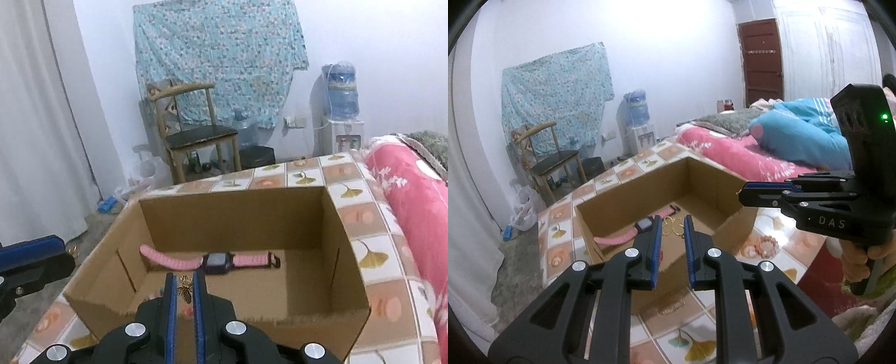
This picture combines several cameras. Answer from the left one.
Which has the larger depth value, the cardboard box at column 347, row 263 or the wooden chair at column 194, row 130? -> The wooden chair sits farther back.
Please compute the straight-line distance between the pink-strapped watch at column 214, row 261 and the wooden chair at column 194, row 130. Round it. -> 138 cm
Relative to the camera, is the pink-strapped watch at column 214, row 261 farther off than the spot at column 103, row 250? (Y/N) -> Y
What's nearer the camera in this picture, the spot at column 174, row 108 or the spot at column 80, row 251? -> It's the spot at column 80, row 251.
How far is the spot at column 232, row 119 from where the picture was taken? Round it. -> I'd say 197 cm.
